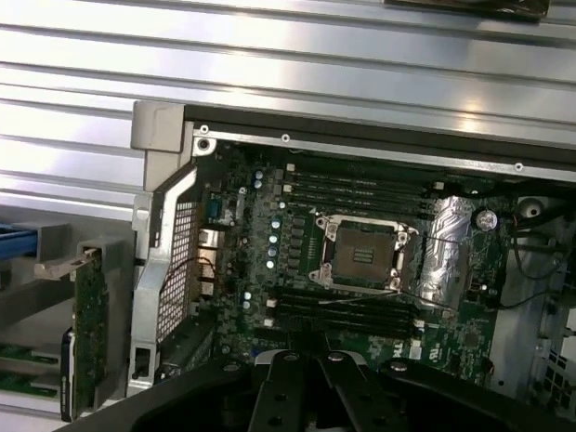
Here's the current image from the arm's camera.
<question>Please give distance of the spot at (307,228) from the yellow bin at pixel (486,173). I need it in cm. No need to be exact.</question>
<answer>no yellow bin in view</answer>
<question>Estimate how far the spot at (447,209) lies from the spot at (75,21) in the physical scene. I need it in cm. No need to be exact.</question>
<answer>44</answer>
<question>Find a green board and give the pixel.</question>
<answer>(89,318)</answer>
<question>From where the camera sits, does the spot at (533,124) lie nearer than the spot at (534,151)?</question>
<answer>no</answer>
